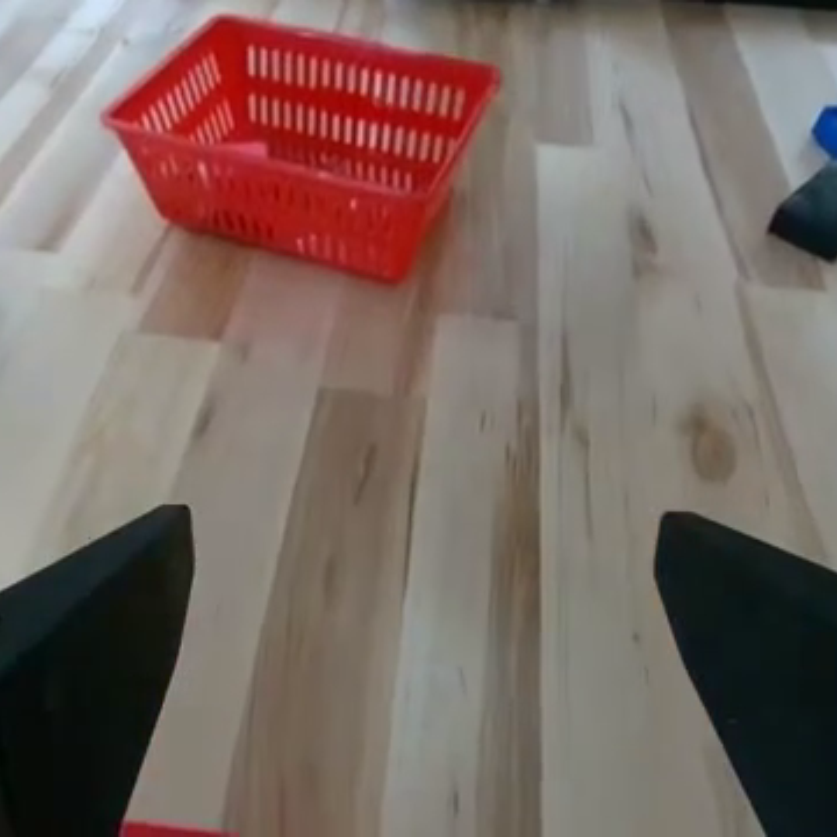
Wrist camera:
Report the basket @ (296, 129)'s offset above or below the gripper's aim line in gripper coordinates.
6.7 centimeters up.
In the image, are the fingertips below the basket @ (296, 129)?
Yes.
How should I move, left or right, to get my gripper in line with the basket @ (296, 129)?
Left.
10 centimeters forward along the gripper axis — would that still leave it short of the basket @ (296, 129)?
Yes.
